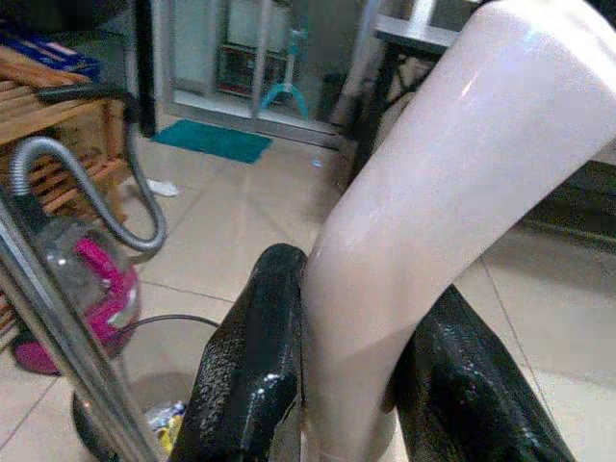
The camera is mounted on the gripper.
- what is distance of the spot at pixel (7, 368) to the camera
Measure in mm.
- 774 millimetres
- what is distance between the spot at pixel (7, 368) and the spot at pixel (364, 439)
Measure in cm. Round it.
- 96 centimetres
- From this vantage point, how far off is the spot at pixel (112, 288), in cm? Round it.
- 76 centimetres
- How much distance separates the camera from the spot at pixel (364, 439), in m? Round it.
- 0.08 metres
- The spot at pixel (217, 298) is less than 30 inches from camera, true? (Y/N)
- N
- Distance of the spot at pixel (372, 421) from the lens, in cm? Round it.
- 7 centimetres
